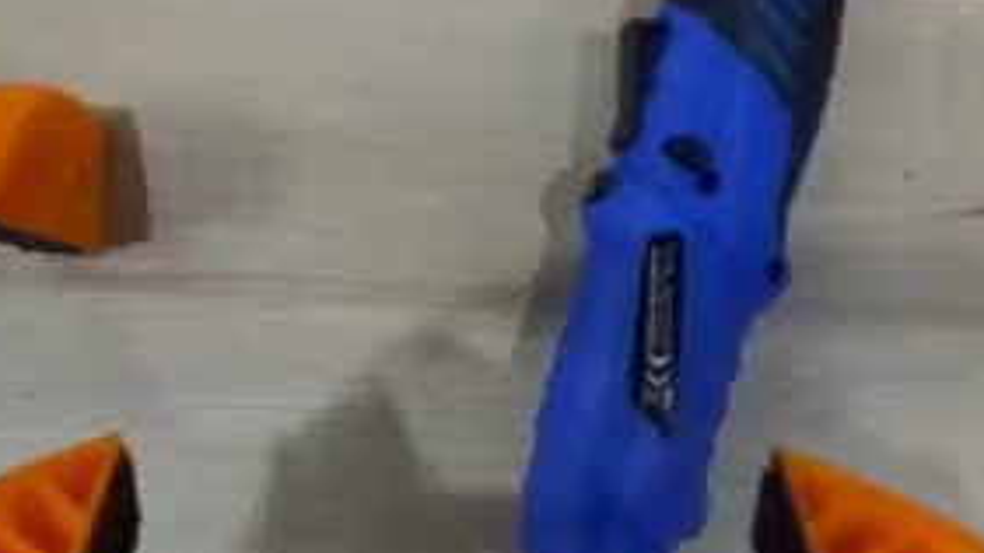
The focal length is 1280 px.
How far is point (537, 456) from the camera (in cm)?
32.5
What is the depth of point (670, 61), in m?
0.322
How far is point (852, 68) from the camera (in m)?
0.353
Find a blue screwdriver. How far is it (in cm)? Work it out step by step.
Position in the image: (730, 57)
Opposite edges: (587, 233), (785, 278)
Size in pixels = sqrt((785 - 587)^2 + (278 - 233)^2) = 203 px
Physical size: about 5.3 cm
Distance = focal length * physical size / size in pixels = 1280 * 5.3 / 203 = 33.4 cm
